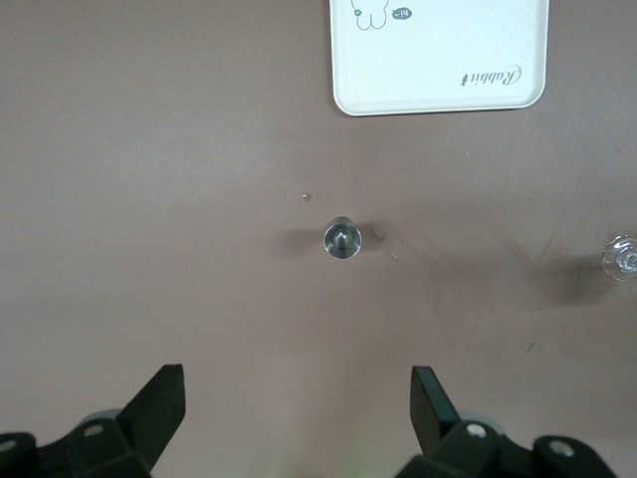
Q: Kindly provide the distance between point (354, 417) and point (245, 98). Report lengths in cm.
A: 55.3 centimeters
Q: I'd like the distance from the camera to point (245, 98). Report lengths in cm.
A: 57.6 centimeters
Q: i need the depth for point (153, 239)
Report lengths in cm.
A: 61.5 centimeters
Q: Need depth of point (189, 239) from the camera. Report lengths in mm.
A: 615 millimeters
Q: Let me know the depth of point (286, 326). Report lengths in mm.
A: 637 millimeters
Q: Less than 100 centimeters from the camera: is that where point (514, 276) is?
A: yep
